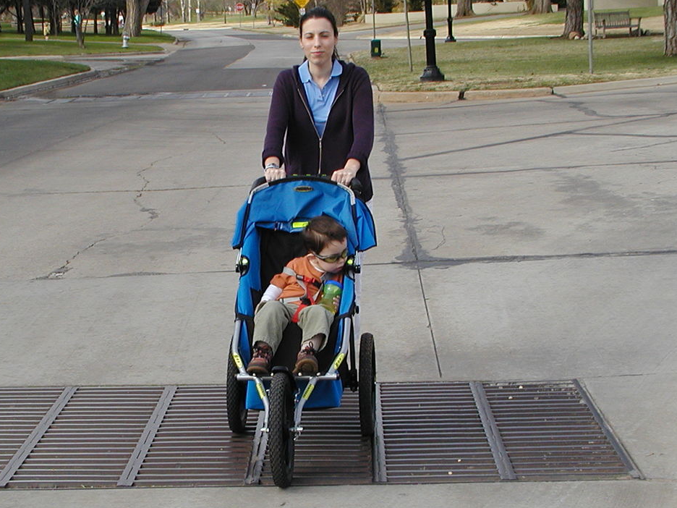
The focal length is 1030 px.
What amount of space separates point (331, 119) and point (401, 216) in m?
4.52

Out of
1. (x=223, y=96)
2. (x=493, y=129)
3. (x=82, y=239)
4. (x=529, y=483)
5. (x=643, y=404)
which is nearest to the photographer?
(x=529, y=483)

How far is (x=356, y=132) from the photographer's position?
532 cm

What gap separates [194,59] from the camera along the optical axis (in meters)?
44.0

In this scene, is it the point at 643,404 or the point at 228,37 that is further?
the point at 228,37

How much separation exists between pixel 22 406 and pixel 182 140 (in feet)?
37.0

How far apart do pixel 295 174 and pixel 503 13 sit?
74.2m

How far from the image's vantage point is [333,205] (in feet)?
16.6

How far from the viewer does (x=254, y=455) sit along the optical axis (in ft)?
15.7

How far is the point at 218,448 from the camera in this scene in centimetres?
488

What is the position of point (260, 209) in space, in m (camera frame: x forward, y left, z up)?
(5.02, 0.38, 0.22)

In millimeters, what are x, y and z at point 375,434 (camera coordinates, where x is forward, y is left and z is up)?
(4946, -176, -870)

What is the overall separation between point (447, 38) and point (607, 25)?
26.2 ft

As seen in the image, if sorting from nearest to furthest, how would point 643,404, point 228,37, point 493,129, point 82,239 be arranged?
point 643,404 → point 82,239 → point 493,129 → point 228,37

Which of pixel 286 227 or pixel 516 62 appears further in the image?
pixel 516 62

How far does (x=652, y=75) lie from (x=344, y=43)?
3040 centimetres

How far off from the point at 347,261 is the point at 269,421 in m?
0.97

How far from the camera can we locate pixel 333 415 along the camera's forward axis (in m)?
5.28

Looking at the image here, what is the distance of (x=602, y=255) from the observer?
8.03m

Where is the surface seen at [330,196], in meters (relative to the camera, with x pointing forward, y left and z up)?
(5.05, 0.04, 0.28)

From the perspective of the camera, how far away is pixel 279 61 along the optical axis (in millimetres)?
39237

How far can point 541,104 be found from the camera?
1839cm

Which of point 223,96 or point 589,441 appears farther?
point 223,96
